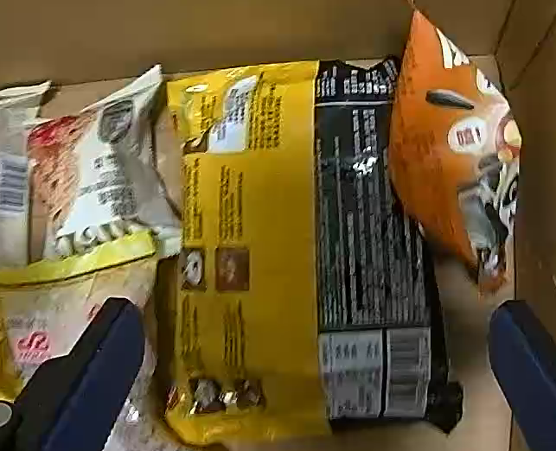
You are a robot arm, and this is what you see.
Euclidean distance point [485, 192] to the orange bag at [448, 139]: 22 mm
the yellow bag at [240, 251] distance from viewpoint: 214 mm
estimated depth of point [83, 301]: 226 mm
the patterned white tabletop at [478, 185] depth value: no patterned white tabletop in view
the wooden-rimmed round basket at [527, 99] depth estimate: not visible
